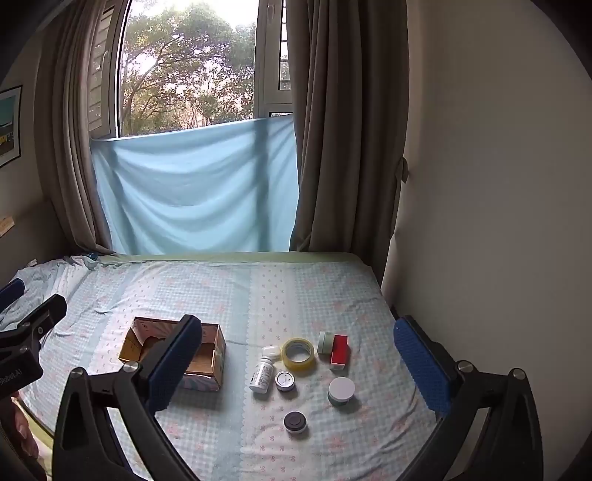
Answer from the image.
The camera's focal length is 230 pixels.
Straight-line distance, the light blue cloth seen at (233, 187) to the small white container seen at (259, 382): 93.8 cm.
